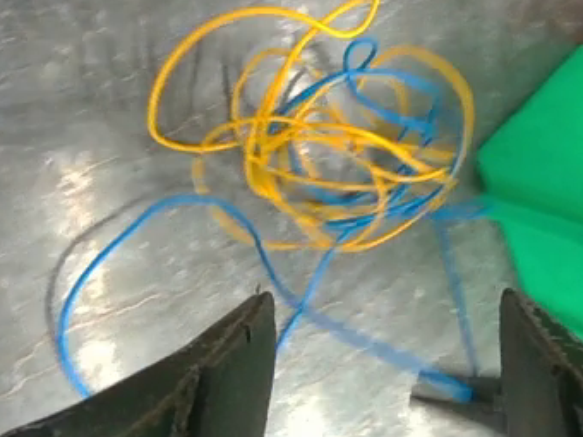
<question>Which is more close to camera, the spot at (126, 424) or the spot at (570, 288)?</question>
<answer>The spot at (126, 424).</answer>
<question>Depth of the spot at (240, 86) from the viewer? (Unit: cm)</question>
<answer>24.0cm.</answer>
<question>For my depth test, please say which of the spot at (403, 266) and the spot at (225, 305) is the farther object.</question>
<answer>The spot at (403, 266).</answer>
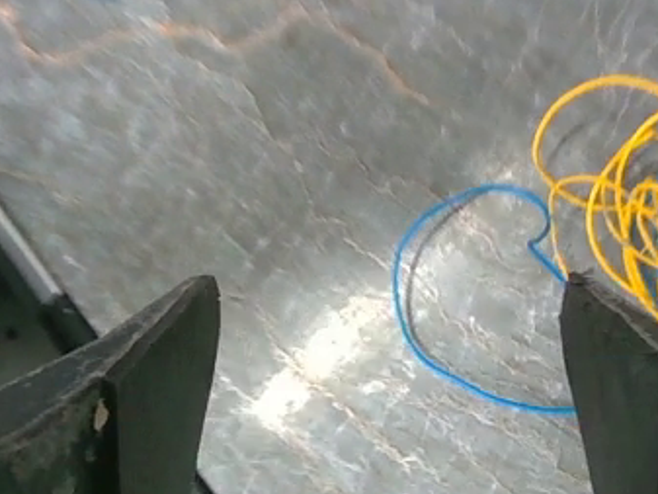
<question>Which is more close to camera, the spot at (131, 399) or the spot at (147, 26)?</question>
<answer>The spot at (131, 399).</answer>
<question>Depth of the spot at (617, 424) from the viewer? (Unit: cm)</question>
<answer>11.5cm.</answer>
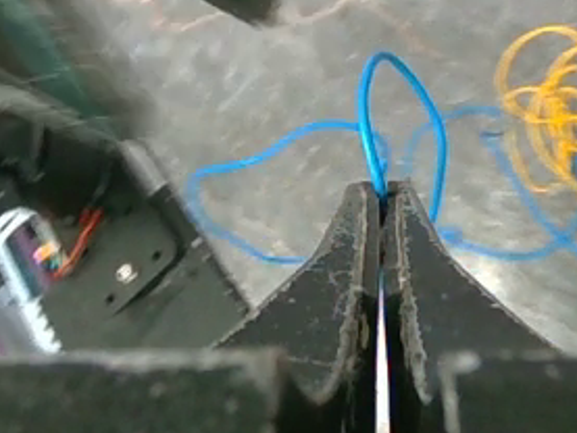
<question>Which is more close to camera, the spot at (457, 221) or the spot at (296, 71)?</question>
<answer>The spot at (457, 221).</answer>
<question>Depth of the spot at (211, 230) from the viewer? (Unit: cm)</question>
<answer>52.7cm.</answer>
